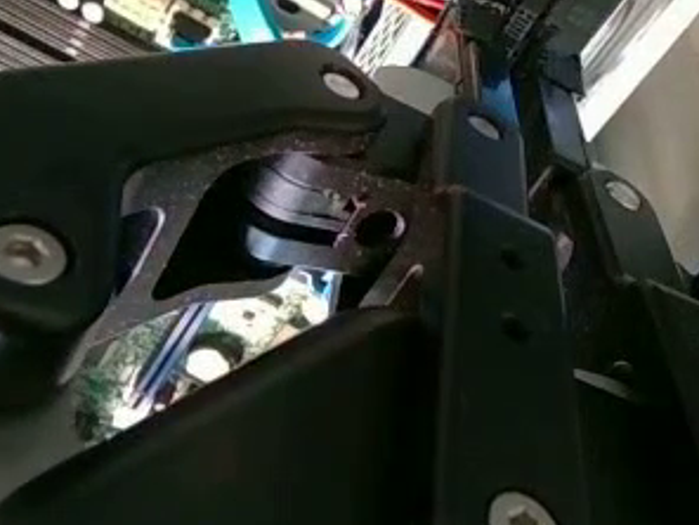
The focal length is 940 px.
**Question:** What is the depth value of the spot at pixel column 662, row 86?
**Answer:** Around 30.1 centimetres.

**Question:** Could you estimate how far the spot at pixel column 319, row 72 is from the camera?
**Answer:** It's about 11.2 centimetres away.

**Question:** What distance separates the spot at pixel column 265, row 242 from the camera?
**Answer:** Maybe 11.4 centimetres.

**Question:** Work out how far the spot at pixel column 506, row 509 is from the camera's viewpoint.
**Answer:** 6.8 centimetres from the camera.

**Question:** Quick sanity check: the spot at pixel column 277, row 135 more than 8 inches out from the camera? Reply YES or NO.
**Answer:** NO.

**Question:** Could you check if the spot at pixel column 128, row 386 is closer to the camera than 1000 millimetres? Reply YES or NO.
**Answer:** YES.

